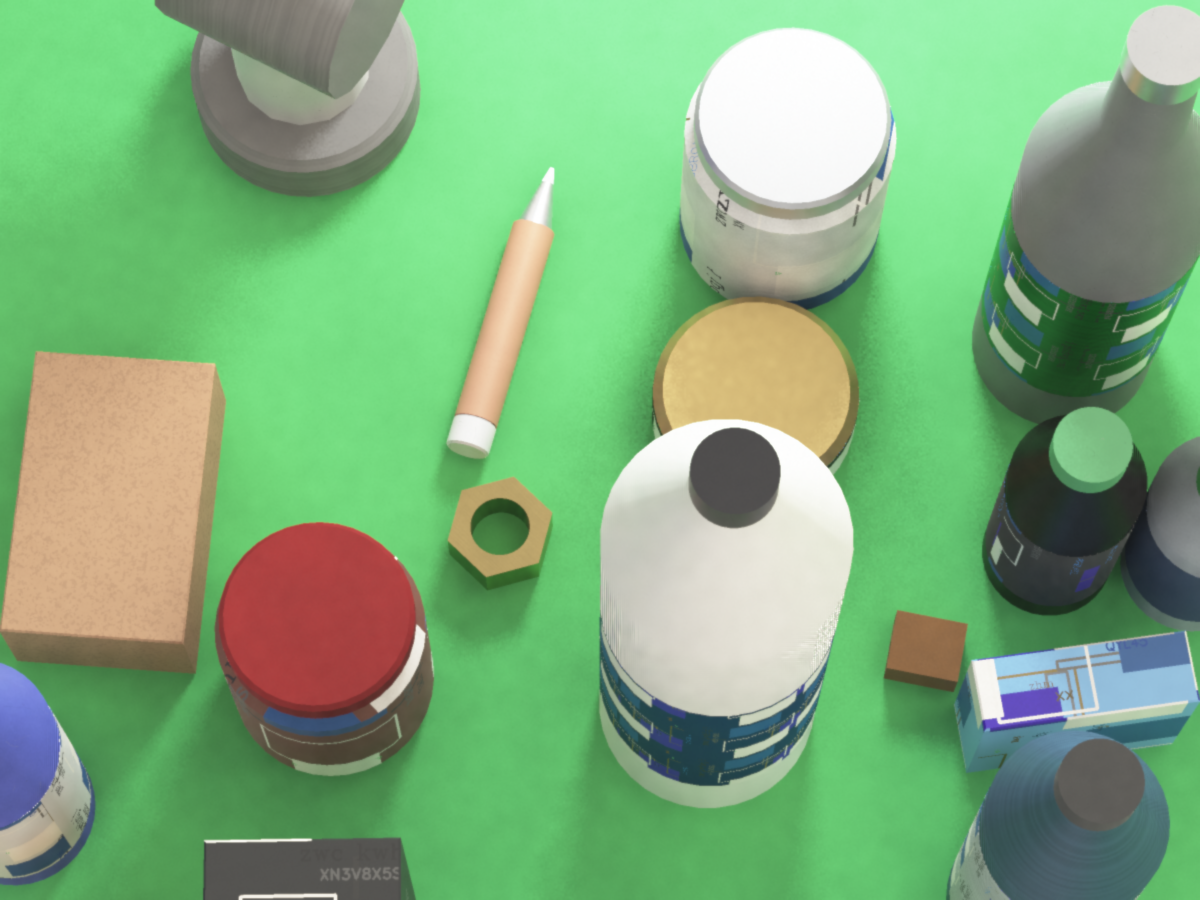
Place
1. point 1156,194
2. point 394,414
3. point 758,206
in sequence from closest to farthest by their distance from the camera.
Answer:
point 1156,194, point 758,206, point 394,414

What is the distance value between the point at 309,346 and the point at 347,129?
0.304 ft

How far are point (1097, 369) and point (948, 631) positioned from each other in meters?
0.123

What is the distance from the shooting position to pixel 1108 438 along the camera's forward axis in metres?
1.351

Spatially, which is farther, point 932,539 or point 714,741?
point 932,539

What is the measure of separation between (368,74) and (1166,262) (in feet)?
1.216

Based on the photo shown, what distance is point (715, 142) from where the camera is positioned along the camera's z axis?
55.82 inches

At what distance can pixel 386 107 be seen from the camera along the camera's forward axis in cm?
151.1

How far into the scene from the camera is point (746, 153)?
141.6 cm

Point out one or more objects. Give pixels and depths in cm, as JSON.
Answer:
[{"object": "bottle", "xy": [1098, 232], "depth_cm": 131.6}, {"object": "block", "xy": [925, 651], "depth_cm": 145.6}]

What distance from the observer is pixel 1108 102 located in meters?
1.273

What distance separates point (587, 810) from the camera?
145.3 cm

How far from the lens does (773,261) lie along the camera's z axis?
57.37 inches

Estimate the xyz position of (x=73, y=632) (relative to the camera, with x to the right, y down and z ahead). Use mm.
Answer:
(-209, 73, 1426)

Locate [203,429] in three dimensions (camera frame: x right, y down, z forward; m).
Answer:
(-0.161, -0.008, 1.452)

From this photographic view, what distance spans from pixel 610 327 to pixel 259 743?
0.232 m

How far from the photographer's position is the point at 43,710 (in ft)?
4.396

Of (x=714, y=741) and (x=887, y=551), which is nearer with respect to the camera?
(x=714, y=741)
